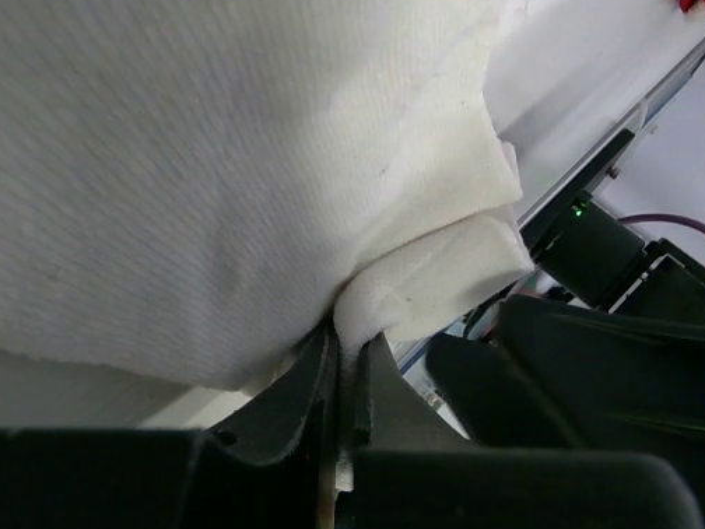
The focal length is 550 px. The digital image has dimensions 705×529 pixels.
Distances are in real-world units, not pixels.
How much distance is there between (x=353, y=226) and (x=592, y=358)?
0.067 m

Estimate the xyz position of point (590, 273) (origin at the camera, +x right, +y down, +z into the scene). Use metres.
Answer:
(0.170, 0.006, 0.382)

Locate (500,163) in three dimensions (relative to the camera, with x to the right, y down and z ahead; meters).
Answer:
(0.035, -0.024, 0.130)

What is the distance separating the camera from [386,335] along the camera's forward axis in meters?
0.141

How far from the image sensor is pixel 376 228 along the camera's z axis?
129mm

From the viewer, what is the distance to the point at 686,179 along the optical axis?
622mm

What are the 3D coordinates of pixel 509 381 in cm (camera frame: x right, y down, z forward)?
(5.3, 3.9, 18.2)

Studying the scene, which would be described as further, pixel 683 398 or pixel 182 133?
pixel 683 398

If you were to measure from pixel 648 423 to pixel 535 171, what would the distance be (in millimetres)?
165

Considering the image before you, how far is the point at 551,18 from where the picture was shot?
140mm

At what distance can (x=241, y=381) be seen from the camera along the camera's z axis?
0.133 meters

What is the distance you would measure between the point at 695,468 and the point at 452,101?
103 millimetres

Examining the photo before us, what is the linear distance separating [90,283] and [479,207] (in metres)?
0.091

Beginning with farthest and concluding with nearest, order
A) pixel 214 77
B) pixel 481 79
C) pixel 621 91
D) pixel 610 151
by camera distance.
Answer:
pixel 610 151 > pixel 621 91 > pixel 481 79 > pixel 214 77

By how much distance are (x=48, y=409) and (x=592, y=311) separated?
0.121 metres

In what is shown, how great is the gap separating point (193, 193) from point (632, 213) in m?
0.746

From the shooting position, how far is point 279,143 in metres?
0.084

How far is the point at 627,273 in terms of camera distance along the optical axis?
375 millimetres

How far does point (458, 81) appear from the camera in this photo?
11.2 cm

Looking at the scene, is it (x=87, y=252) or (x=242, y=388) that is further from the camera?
(x=242, y=388)

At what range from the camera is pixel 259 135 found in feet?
0.262

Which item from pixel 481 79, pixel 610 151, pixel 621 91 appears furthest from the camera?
pixel 610 151

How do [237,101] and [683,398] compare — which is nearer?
[237,101]
